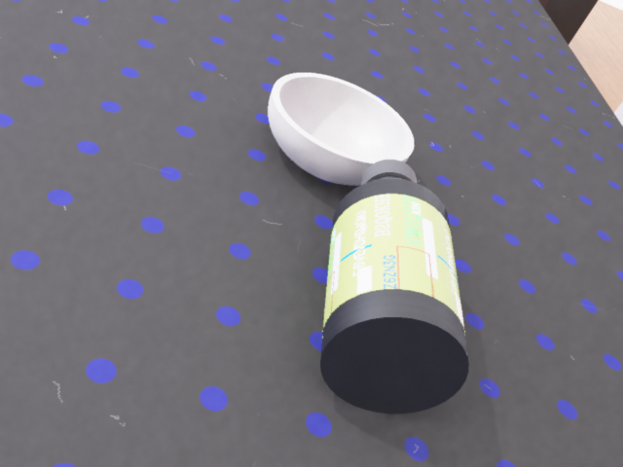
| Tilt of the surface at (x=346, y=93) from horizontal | 85 degrees |
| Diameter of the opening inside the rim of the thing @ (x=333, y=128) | 83 millimeters |
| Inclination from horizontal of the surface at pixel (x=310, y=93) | 73 degrees |
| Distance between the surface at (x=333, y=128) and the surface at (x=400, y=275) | 193 millimeters |
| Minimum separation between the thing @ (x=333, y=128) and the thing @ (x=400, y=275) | 4 millimeters |
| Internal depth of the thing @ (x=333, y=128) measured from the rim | 31 millimeters |
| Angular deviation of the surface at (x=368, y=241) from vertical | 44 degrees |
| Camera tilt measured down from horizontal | 37 degrees |
